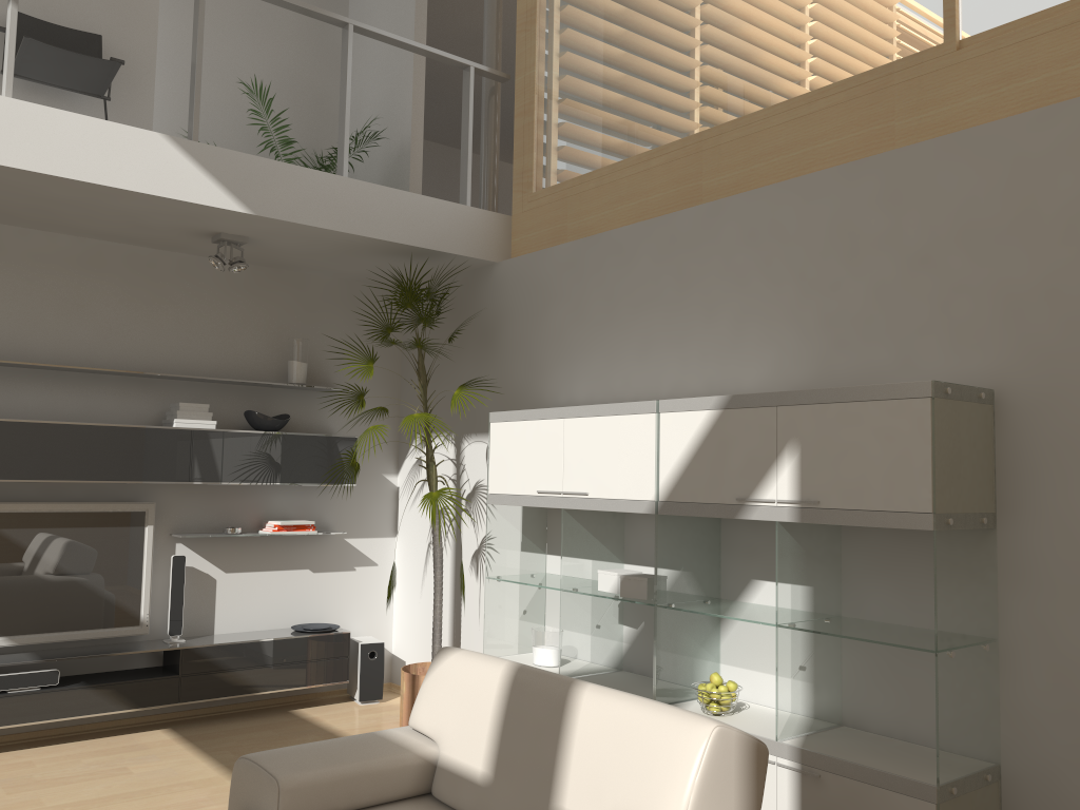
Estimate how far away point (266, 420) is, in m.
5.58
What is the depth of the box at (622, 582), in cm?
427.5
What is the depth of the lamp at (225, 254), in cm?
510.5
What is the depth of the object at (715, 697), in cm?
372.0
